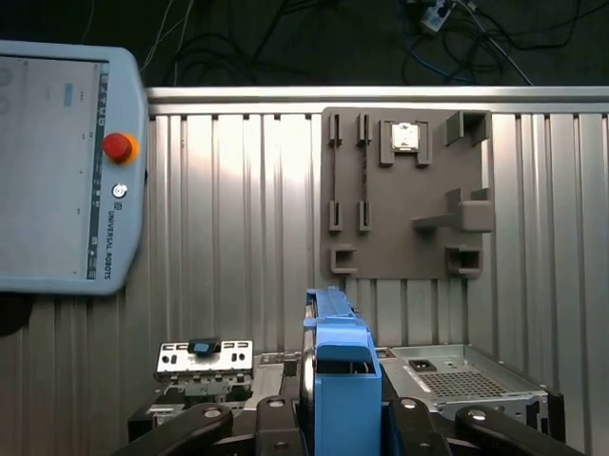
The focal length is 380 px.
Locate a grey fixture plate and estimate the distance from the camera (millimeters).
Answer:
(403, 189), 476 millimeters

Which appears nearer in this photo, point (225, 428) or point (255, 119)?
point (225, 428)

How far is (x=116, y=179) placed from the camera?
438 mm

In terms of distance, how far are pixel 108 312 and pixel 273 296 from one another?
0.682 feet

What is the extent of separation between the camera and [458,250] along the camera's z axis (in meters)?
0.444

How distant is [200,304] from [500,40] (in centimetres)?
142.6

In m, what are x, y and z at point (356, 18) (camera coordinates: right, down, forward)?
(0.184, -0.758, 1.321)

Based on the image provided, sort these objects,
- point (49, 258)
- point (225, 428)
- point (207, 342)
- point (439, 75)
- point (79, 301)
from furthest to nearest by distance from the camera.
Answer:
point (439, 75) → point (79, 301) → point (49, 258) → point (207, 342) → point (225, 428)

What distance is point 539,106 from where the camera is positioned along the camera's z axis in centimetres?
49.2

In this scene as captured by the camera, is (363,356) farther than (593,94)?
No

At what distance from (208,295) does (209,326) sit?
0.038 m

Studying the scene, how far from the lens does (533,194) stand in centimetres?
48.9

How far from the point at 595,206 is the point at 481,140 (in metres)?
0.187

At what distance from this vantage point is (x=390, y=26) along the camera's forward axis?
1.323 metres

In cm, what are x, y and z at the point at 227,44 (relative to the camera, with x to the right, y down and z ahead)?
(-26.8, -66.3, 131.3)

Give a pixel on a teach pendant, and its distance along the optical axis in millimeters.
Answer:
[58,171], 442 millimeters

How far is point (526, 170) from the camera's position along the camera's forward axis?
1.602ft

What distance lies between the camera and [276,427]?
9.8cm

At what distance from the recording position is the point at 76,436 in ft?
1.513
